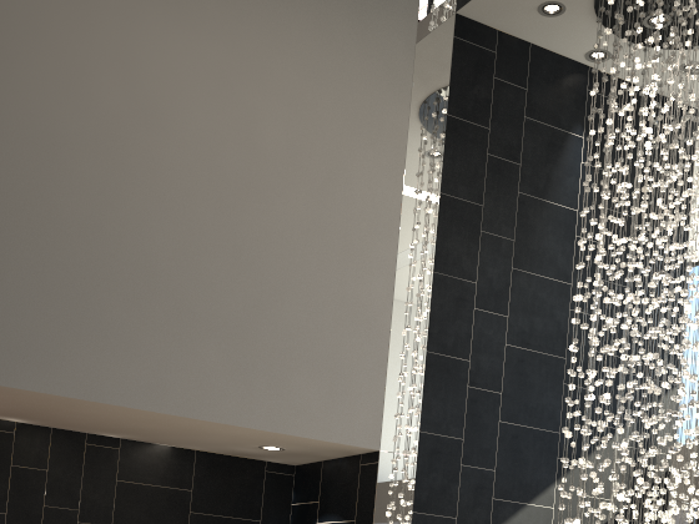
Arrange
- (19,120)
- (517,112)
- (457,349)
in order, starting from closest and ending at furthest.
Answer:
(19,120) → (457,349) → (517,112)

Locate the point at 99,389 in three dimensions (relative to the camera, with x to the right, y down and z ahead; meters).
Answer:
(-1.48, 0.73, 6.36)

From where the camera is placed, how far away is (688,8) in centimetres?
744

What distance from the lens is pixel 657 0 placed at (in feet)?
24.0

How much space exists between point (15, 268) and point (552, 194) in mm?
4014

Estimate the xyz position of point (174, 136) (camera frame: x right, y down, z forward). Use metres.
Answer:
(-1.08, -0.74, 7.00)

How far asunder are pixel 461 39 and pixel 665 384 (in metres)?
3.02

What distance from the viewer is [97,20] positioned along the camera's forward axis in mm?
6947

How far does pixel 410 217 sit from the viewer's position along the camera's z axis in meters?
7.73

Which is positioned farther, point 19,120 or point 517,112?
point 517,112

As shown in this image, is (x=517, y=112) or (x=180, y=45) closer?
(x=180, y=45)

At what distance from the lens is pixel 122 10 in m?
7.04

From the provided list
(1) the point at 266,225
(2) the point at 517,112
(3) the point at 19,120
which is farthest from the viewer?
(2) the point at 517,112

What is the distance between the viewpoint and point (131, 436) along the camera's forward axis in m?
7.53

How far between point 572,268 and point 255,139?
2624mm

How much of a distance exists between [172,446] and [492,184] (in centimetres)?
296

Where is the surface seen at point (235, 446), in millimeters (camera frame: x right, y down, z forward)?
(-806, 1267, 7559)

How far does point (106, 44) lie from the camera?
22.8 ft

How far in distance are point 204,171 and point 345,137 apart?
1.07 meters

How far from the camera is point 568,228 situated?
8.40m

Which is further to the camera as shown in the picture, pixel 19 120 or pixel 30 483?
pixel 30 483

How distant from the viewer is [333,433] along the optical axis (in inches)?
278

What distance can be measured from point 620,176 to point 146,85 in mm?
3767
